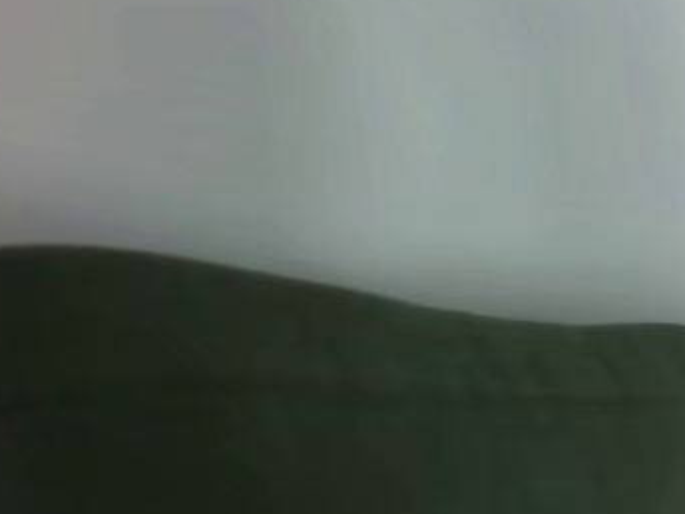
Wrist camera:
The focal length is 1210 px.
### Length of the straight line joining the spot at (568, 138) and the spot at (321, 6) in centimetres?
8.3

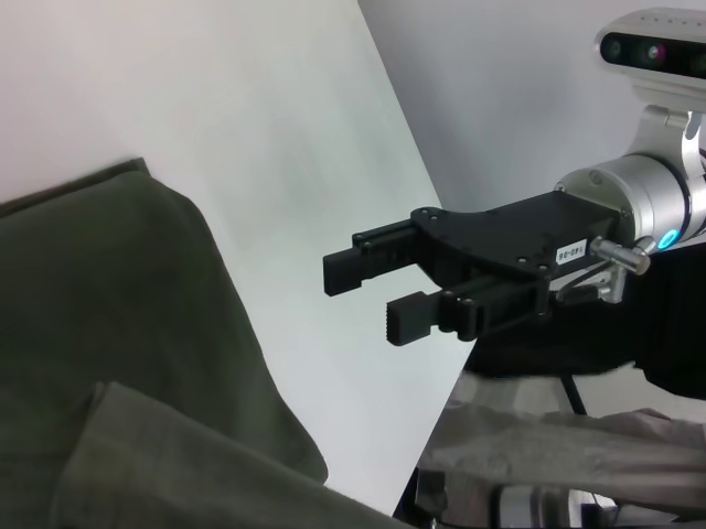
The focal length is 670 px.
### Length of the straight line joining the spot at (260, 21) and the spot at (134, 287) in centimetres?
25.0

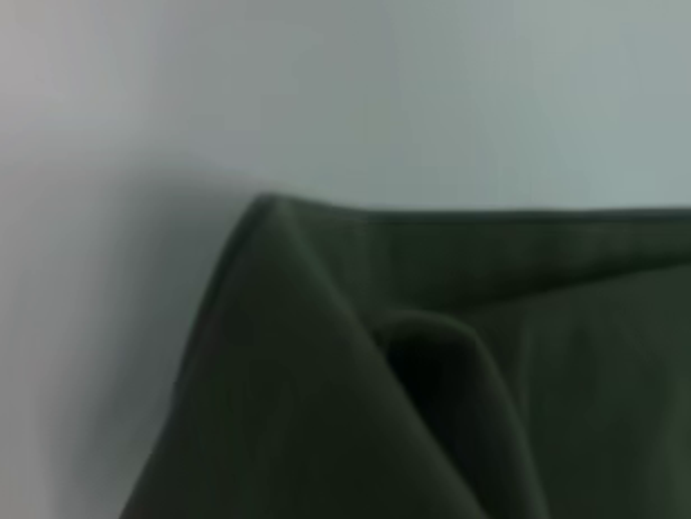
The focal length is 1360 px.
### Length of the straight line joining the spot at (93, 502) and the spot at (470, 129) in centimetres?
11.6

